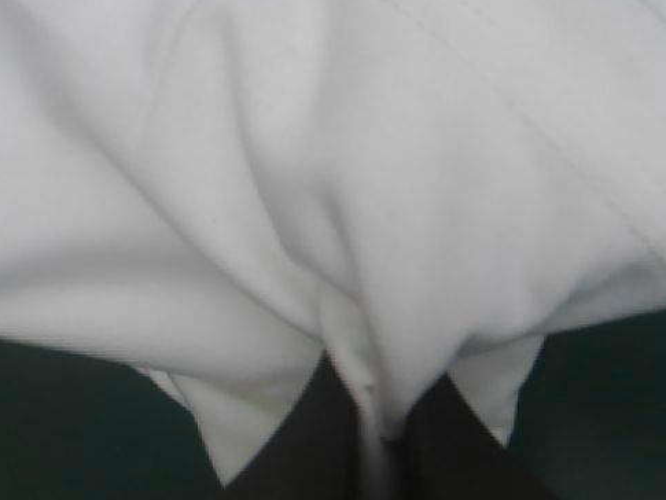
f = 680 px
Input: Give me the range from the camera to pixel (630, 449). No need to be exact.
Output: 15 cm.
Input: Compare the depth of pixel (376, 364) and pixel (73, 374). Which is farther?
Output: Pixel (73, 374).
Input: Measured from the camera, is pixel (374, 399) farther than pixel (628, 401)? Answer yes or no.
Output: No.
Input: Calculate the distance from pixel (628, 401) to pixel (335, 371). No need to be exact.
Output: 8 cm.
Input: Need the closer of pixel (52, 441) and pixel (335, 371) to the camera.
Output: Pixel (335, 371).
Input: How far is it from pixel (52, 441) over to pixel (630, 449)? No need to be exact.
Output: 19 cm.
